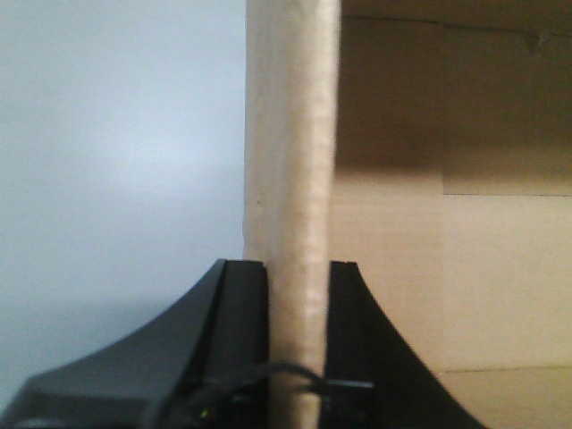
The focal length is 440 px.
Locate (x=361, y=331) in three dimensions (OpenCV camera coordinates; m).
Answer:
(0.016, 0.025, 0.082)

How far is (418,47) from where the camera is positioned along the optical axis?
0.318 metres

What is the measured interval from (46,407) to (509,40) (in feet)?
1.301

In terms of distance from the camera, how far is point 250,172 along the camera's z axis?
178 mm

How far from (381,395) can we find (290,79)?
58mm

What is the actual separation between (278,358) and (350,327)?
0.58 inches

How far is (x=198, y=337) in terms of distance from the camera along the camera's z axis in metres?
0.074

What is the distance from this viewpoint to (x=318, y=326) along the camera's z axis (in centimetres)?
8.2

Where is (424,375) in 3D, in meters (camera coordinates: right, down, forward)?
(0.024, 0.029, 0.072)

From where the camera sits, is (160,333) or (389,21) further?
(389,21)

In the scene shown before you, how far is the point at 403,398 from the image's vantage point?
0.215 ft

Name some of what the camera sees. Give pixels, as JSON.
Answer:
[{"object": "thin black cable", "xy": [269, 371]}]

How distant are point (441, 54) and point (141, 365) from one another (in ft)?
1.043

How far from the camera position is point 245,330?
3.27 inches

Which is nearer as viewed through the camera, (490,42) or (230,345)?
(230,345)

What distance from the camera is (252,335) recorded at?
8.2cm

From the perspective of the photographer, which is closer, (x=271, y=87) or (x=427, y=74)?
(x=271, y=87)

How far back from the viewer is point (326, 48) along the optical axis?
0.080 meters
